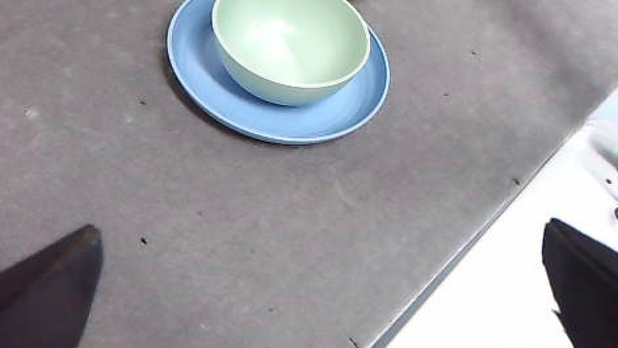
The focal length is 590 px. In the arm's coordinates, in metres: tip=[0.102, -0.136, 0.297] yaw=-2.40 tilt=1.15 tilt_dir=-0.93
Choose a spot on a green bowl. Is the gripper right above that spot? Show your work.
Green bowl: at (293, 41)
Where the gripper would land: below the picture
Error right in the picture ≈ 0.027 m
Error up in the picture ≈ 0.364 m
Picture right, in the arm's axes = (cos(yaw), sin(yaw)) = (cos(-2.40), sin(-2.40)) = (-0.737, -0.675)
Picture up, in the arm's axes = (-sin(yaw), cos(yaw)) = (0.675, -0.737)
Move = error right * picture right + error up * picture up = 0.027 * (-0.737, -0.675) + 0.364 * (0.675, -0.737) = (0.226, -0.286) m
New position = tip + move = (0.102, -0.136) + (0.226, -0.286) = (0.328, -0.422) m
Distance to move = sqrt(0.226^2 + (-0.286)^2) = 0.365 m
Lined up (within 0.02 m)? 0.365 >= 0.02, so no
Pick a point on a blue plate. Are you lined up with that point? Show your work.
Blue plate: at (343, 113)
Where the gripper would land: below the picture
Error right in the picture ≈ 0.075 m
Error up in the picture ≈ 0.289 m
Picture right, in the arm's axes = (cos(yaw), sin(yaw)) = (cos(-2.40), sin(-2.40)) = (-0.737, -0.675)
Picture up, in the arm's axes = (-sin(yaw), cos(yaw)) = (0.675, -0.737)
Move = error right * picture right + error up * picture up = 0.075 * (-0.737, -0.675) + 0.289 * (0.675, -0.737) = (0.140, -0.264) m
New position = tip + move = (0.102, -0.136) + (0.140, -0.264) = (0.242, -0.400) m
Distance to move = sqrt(0.140^2 + (-0.264)^2) = 0.299 m
Lined up (within 0.02 m)? 0.299 >= 0.02, so no
